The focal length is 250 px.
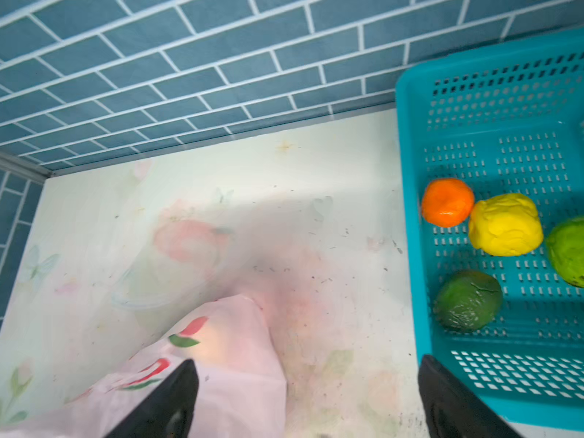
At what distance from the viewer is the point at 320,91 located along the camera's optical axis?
43.1 centimetres

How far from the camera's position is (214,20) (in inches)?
13.13

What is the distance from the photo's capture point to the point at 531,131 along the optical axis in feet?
1.105

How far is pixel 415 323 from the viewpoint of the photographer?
0.229 metres

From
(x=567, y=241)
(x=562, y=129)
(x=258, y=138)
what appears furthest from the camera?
(x=258, y=138)

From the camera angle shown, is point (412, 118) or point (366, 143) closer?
point (412, 118)

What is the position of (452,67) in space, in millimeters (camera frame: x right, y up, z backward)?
(195, 171, -295)

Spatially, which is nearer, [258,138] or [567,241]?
[567,241]

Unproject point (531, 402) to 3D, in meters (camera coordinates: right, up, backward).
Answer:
(0.196, -0.141, -0.186)

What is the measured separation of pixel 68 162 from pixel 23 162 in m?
0.101

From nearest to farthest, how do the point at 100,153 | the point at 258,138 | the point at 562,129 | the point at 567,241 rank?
1. the point at 567,241
2. the point at 562,129
3. the point at 258,138
4. the point at 100,153

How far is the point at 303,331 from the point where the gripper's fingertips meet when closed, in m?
0.286

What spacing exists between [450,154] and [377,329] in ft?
0.873

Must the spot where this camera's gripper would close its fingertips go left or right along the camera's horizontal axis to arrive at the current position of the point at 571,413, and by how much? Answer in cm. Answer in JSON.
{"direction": "right", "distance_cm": 21.7}

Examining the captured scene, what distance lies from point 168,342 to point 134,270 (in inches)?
11.60

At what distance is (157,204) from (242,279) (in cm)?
26.6

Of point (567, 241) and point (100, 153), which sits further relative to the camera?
point (100, 153)

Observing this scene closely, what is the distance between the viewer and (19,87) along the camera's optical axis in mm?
453

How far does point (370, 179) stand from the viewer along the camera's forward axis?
0.398m

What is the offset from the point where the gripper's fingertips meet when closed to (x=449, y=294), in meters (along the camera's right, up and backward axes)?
(0.176, -0.026, -0.177)

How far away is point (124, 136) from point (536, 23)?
737 millimetres

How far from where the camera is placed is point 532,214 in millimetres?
256

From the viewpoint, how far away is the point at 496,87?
30.7 cm

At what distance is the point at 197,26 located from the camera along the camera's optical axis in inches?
13.50

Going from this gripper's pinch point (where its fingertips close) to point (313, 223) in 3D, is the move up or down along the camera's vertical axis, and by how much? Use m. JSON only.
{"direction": "up", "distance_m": 0.045}

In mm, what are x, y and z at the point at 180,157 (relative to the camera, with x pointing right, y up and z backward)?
(-243, 126, -561)

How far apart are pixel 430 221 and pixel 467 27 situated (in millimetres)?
244
